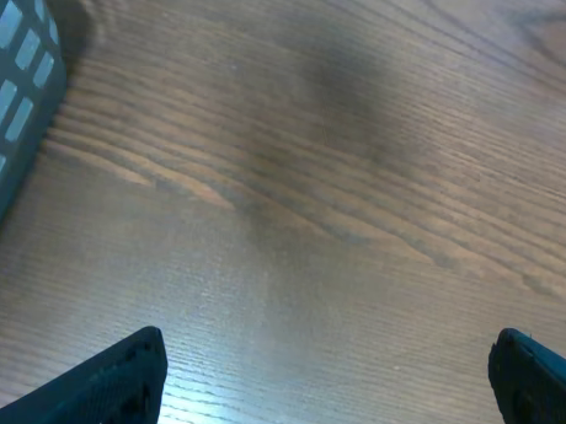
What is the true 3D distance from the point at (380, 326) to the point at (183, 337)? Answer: 14.2 cm.
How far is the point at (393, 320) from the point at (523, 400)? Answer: 22.8 cm.
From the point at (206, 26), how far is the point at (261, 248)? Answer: 18.4 cm.
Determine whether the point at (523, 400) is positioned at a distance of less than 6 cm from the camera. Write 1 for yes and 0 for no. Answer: 0
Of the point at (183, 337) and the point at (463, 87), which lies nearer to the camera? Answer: The point at (183, 337).
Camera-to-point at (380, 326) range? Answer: 29.6 cm.
